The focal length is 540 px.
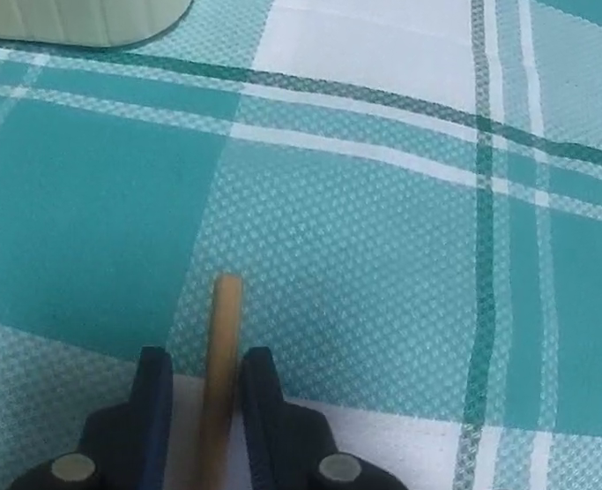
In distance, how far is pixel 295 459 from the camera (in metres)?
0.077

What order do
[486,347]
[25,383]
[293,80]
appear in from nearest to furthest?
1. [25,383]
2. [486,347]
3. [293,80]

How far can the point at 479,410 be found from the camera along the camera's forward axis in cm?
12.8

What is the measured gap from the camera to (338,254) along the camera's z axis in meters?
0.141

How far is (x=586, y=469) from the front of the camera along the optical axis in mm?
124

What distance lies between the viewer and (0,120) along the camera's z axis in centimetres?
14.3

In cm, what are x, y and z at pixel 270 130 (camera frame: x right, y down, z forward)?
(-0.9, -3.3, 15.5)

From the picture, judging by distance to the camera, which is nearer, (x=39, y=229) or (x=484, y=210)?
(x=39, y=229)

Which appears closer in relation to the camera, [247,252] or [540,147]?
[247,252]

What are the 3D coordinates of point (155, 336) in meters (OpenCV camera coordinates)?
(-0.034, 0.022, 0.125)

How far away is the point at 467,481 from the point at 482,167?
9.1 centimetres

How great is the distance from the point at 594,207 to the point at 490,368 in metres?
0.070

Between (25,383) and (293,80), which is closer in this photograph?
(25,383)

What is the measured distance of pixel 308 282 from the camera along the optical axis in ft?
0.448

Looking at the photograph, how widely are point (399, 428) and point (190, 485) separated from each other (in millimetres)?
50

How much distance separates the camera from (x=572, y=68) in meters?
0.189

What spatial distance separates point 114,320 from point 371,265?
0.218 ft

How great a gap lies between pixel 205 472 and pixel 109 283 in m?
0.052

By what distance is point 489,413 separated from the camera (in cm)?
12.8

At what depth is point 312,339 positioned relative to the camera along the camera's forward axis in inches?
5.14

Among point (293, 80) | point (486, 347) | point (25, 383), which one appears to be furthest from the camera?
point (293, 80)

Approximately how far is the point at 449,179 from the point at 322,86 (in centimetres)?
4.9

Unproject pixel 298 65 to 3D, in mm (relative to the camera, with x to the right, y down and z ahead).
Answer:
(0, -57, 168)
